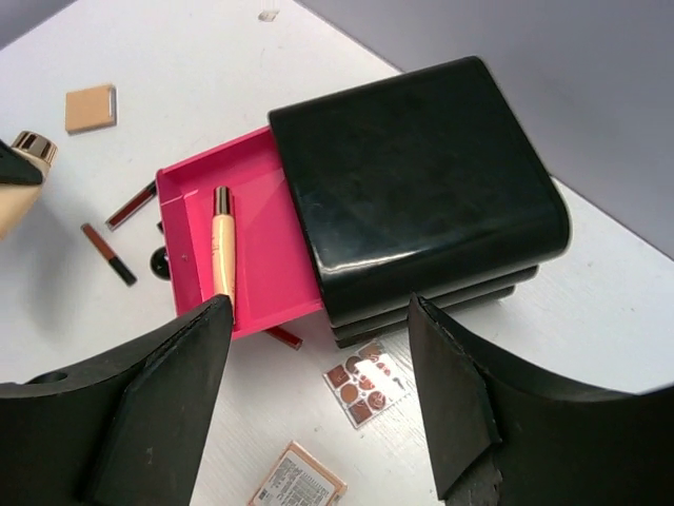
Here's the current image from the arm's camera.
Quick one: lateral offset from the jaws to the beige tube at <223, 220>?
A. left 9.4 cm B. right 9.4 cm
A
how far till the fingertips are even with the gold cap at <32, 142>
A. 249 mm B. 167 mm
A
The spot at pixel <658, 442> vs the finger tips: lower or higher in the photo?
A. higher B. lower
B
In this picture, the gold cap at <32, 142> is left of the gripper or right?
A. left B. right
A
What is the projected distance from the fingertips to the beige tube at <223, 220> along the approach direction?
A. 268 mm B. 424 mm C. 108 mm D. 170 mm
D
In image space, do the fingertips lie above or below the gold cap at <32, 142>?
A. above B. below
B
